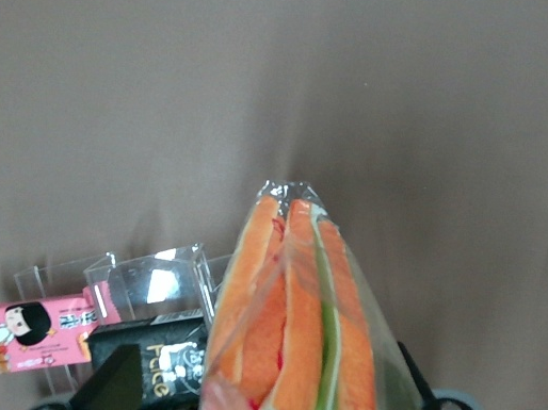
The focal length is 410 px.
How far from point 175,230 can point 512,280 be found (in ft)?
1.023

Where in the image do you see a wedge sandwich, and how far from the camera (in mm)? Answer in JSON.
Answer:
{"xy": [292, 323], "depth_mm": 129}

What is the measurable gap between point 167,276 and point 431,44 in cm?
30.6

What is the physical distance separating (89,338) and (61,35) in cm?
24.8

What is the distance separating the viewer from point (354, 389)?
113 mm

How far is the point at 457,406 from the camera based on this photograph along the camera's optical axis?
0.093 meters

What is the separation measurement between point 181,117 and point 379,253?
0.210m

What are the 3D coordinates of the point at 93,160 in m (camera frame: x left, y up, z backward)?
(0.152, 0.038, -0.353)

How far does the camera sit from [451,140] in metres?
0.358

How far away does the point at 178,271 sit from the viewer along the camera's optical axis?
0.362m

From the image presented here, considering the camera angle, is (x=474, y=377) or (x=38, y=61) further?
(x=474, y=377)

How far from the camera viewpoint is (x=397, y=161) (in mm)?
359

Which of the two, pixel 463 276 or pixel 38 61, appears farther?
pixel 463 276

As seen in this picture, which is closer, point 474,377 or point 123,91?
point 123,91

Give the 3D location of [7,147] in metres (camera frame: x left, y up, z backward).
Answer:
(0.222, 0.048, -0.350)

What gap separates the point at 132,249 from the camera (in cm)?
36.0

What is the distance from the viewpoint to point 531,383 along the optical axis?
382 millimetres

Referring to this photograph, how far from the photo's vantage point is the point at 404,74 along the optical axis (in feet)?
1.155
